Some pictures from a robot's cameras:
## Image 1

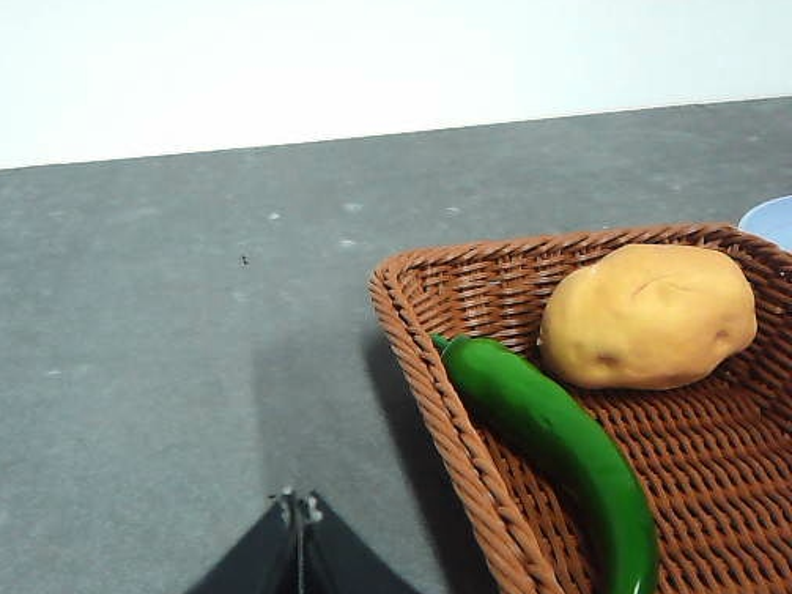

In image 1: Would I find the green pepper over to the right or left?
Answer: right
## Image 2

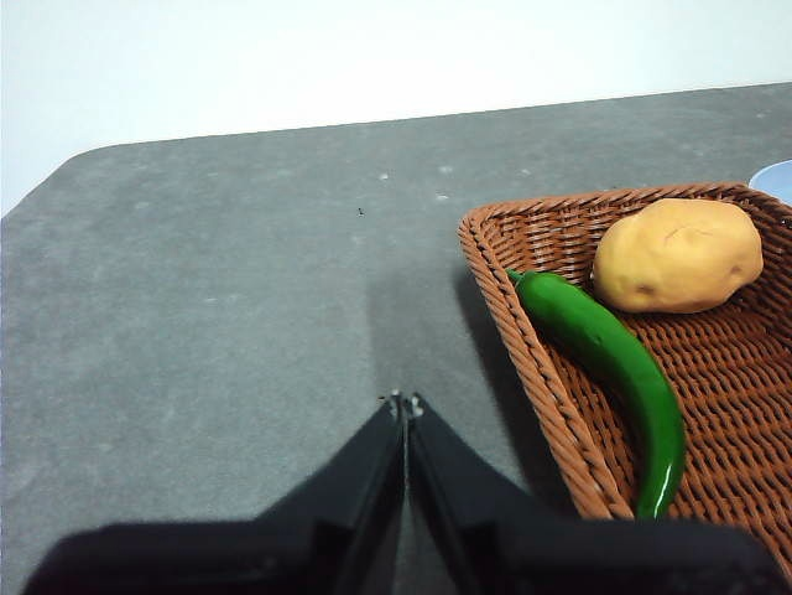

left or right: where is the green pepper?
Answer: right
